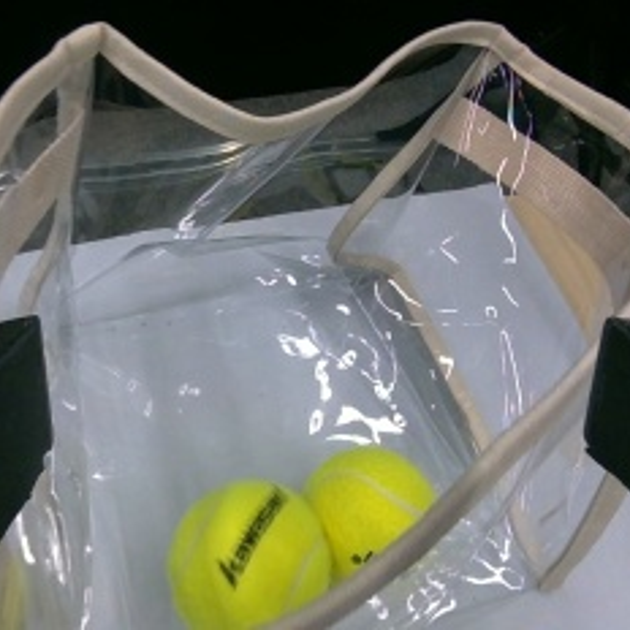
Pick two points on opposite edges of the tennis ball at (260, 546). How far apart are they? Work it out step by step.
Physical size ~ 6.4 cm
Edge pixels: (172, 587), (315, 521)
Apparent size = sqrt((315 - 172)**2 + (587 - 521)**2) = 157 px
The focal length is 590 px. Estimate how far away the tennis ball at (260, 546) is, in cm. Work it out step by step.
Depth = focal length * physical size / apparent size = 590 * 6.4 / 157 = 24.1 cm
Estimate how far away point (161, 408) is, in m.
0.334
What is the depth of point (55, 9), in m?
0.968
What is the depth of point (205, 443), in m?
0.326
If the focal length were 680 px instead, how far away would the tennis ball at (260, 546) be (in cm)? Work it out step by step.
Depth = focal length * physical size / apparent size = 680 * 6.4 / 157 = 27.7 cm
